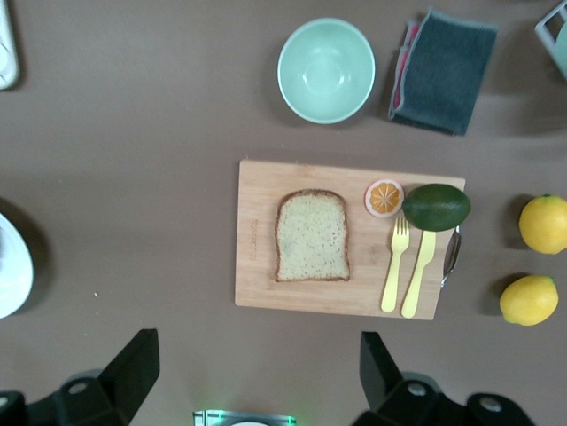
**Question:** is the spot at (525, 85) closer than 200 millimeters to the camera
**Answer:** No.

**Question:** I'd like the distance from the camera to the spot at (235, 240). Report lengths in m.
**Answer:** 0.547 meters.

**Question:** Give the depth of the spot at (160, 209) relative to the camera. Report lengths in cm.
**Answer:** 53.6 centimeters.

